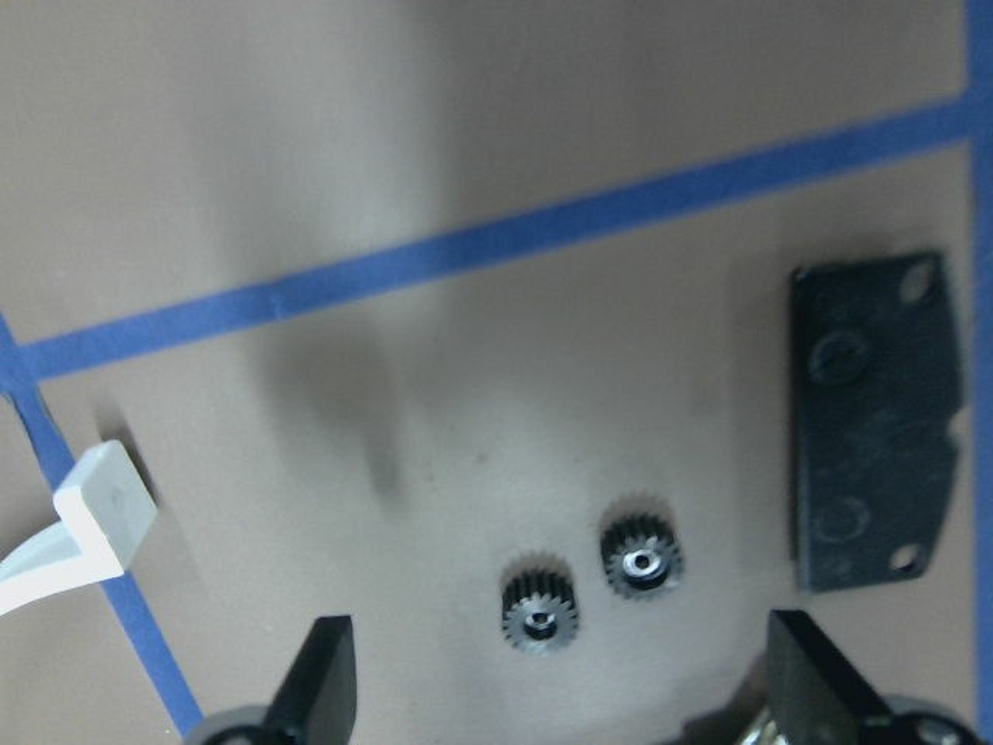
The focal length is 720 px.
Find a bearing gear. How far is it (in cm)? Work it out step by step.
Position in the image: (539, 601)
Edges: (503, 612), (577, 612)
Span in pixels = 577 - 503 = 74 px
True span: about 2.1 cm
Distance = focal length * true span / span in pixels = 720 * 2.1 / 74 = 20.4 cm
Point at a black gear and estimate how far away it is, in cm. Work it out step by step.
Position in the image: (640, 547)
Edges: (627, 516), (654, 596)
Span in pixels = sqrt((654 - 627)^2 + (596 - 516)^2) = 84 px
True span: about 2.2 cm
Distance = focal length * true span / span in pixels = 720 * 2.2 / 84 = 18.9 cm
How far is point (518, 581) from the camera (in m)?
0.204
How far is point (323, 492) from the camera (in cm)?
19.4
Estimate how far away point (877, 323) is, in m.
0.171
